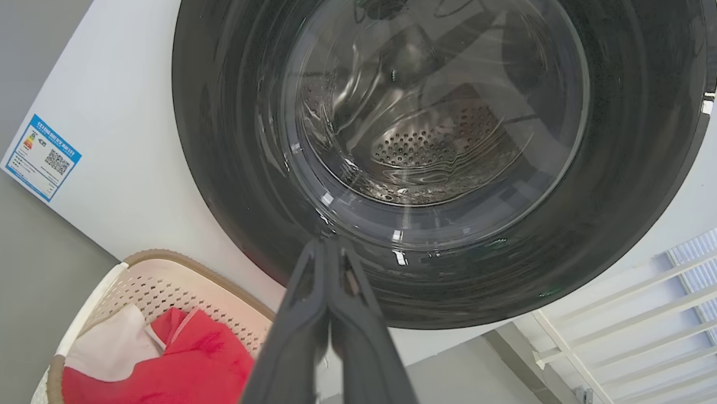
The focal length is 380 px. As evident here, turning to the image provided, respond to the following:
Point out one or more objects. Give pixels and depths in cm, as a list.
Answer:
- door [637, 68]: 29.2 cm
- white rack [690, 328]: 126.8 cm

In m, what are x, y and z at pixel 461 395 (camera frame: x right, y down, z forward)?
(0.295, 0.559, 1.125)

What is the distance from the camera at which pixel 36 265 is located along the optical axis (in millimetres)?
409

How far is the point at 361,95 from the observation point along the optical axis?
377 mm

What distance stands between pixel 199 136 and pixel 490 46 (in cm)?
27.9

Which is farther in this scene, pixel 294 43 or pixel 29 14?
pixel 29 14

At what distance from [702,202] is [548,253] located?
0.163 m

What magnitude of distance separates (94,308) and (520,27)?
0.448 metres

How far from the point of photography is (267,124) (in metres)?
0.359

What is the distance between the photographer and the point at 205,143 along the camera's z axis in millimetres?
344

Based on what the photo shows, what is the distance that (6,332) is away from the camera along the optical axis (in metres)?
0.355

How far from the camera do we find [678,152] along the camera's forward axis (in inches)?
12.37

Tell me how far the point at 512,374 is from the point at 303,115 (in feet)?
4.586

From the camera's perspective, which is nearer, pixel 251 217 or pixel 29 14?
pixel 251 217

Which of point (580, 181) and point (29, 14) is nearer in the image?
point (580, 181)

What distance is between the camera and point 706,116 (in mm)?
293

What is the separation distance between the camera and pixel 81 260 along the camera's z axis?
455 mm

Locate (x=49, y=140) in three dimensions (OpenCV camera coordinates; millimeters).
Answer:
(-349, -69, 393)
